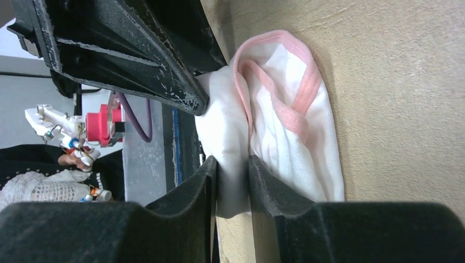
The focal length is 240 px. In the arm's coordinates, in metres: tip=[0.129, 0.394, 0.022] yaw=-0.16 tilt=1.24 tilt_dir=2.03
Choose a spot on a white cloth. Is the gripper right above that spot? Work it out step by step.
White cloth: pixel (267, 120)
Going straight down, the gripper lands at: (252, 158)
Gap right in the picture ≈ 0.026 m
Gap up in the picture ≈ 0.025 m
Picture right, in the arm's axes = (cos(yaw), sin(yaw)) = (cos(-0.16), sin(-0.16)) = (0.987, -0.159)
Picture up, in the arm's axes = (-sin(yaw), cos(yaw)) = (0.159, 0.987)
Move = gap right × picture right + gap up × picture up = 0.026 × (0.987, -0.159) + 0.025 × (0.159, 0.987) = (0.030, 0.021) m
Target = tip + move = (0.129, 0.394) + (0.030, 0.021) = (0.159, 0.415) m
Distance to move = √(0.030² + 0.021²) = 0.037 m
Lined up (within 0.02 m)? 0.037 ≥ 0.02, so no
